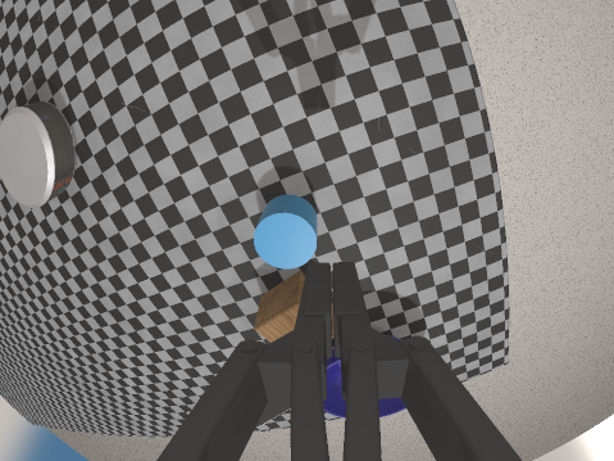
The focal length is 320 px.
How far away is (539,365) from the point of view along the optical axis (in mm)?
1535

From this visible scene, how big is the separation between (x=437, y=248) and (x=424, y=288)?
40mm

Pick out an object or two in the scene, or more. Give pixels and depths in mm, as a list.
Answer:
- can [35, 153]: 173 mm
- cylinder [286, 233]: 198 mm
- cube [281, 308]: 220 mm

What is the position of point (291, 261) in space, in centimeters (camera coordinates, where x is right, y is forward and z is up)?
(-1.0, 20.7, -2.0)

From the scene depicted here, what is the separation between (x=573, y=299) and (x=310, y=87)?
1.91 meters

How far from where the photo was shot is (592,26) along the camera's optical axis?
2.242 feet

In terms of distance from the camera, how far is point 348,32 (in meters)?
0.17

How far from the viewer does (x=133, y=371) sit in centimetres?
33.0

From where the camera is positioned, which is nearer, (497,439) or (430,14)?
(497,439)

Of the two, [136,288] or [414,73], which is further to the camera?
[136,288]

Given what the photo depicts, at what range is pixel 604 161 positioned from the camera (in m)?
0.93

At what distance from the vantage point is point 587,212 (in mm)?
1050

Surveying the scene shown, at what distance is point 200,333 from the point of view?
28.7cm

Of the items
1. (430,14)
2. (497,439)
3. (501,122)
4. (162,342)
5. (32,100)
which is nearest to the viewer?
(497,439)

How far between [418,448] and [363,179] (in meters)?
2.65

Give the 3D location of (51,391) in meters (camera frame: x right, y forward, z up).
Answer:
(-0.483, 0.399, -0.292)

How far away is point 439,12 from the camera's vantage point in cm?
15.8

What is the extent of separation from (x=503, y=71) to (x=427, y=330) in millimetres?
1021
